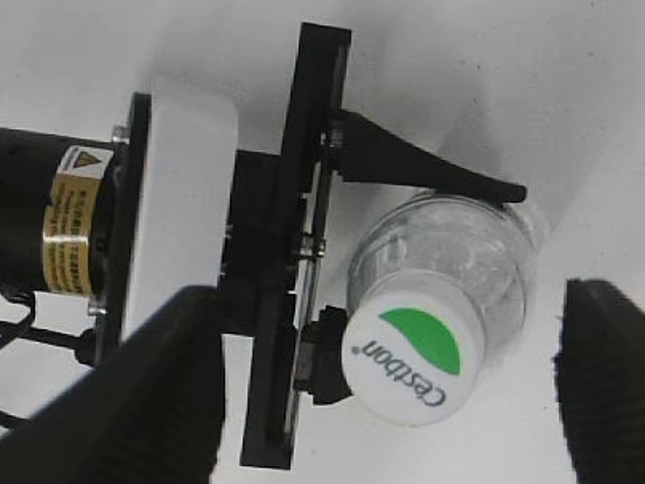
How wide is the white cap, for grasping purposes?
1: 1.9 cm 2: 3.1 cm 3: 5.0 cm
2
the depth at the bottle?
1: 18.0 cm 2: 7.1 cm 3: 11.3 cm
1
